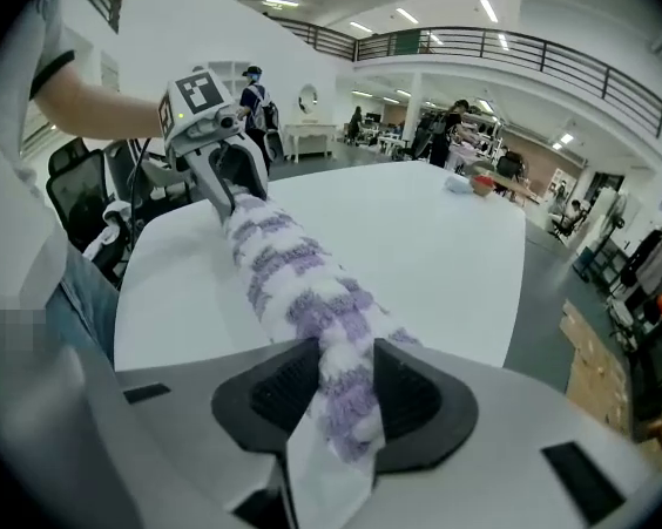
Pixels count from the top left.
Say the depth of point 276,378. Give it in cm.
7.3cm
For this image, determine the depth of point 424,393. Give it in cm.
6.1cm
What distance is point 311,341 from the camera at, in cm?
10.7cm
Determine the distance from point 254,366 to point 412,364. Give it in cm.
7.5cm
20cm: is point 316,385 farther than that from the camera? Return a boolean.
false
Checking: how far is point 200,167 from my camera right now, in cm?
19.3cm
Give me the range from the camera to point 254,366. Give it in cm.
7.6cm
Compute the norm of the vector from point 424,393 to point 200,167. Give it in cm.
31.4cm
